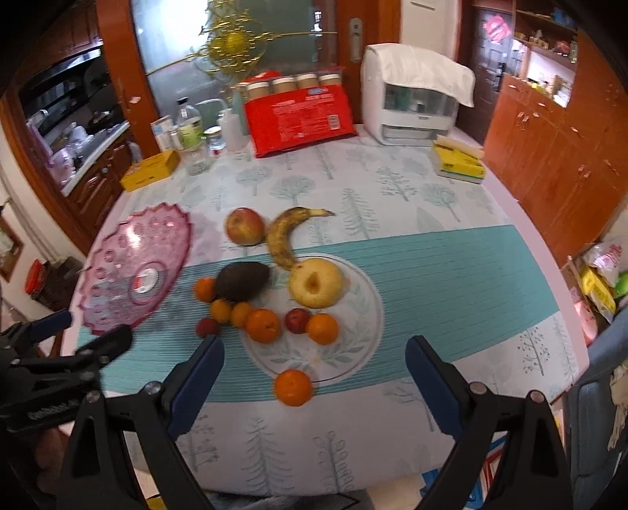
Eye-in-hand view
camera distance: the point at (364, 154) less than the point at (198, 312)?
No.
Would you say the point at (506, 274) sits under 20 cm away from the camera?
No.
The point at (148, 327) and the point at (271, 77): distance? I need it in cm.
That's roughly 63.7 cm.
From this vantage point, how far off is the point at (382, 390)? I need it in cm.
Looks like 26.6 cm.
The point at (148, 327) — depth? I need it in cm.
32.1 cm or so.
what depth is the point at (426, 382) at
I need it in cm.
It's roughly 9.1 cm from the lens.
